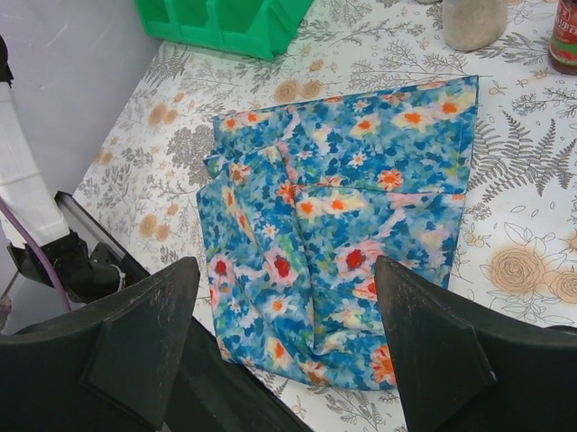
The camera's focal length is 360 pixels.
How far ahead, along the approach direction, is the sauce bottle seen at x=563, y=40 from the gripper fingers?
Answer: 23.8 cm
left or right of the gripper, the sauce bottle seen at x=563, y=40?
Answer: right
